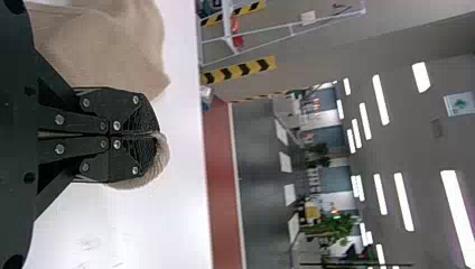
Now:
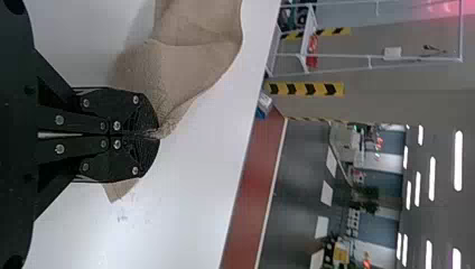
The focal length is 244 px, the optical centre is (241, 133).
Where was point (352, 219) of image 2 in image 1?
[312, 177]
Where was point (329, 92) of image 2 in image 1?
[263, 67]
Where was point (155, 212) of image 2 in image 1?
[124, 250]
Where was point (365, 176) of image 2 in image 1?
[313, 136]
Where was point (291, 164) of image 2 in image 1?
[247, 145]
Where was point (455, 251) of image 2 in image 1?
[396, 175]
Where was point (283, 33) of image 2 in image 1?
[203, 19]
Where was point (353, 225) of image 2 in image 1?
[315, 183]
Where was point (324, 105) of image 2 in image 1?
[261, 82]
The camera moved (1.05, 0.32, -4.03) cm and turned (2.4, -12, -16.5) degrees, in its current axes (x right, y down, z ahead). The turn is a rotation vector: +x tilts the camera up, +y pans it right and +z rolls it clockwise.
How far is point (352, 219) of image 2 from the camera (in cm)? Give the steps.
In image 1: (312, 177)
Lens distortion: small
Without the rotation = (312, 177) rotated by (-2.4, 12, 16.5) degrees = (353, 220)
Shift in x = 353 − 352 = 1 px, too small to triangulate
Estimated depth ≈ 1272.1 cm
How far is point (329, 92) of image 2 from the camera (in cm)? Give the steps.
In image 1: (263, 67)
Lens distortion: small
Without the rotation = (263, 67) rotated by (-2.4, 12, 16.5) degrees = (333, 92)
Shift in x = 333 − 329 = 4 px, too small to triangulate
Estimated depth ≈ 227.1 cm
